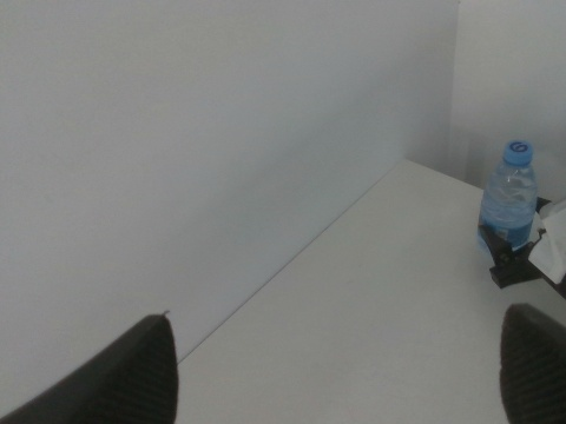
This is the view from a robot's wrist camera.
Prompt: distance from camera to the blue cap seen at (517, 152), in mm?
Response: Seen from the camera, the blue cap seen at (517, 152) lies at a depth of 582 millimetres.

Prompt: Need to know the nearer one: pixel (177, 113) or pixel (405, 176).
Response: The nearer to the camera, of pixel (177, 113) and pixel (405, 176), is pixel (177, 113).

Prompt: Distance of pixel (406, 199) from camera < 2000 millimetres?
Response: Yes.

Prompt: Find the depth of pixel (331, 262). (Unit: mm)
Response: Pixel (331, 262) sits 759 millimetres from the camera.

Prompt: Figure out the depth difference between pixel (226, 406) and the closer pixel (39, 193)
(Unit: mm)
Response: Compared with pixel (39, 193), pixel (226, 406) is farther from the lens by 185 millimetres.

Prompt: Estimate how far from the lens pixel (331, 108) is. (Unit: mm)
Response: The distance from the camera to pixel (331, 108) is 692 millimetres.

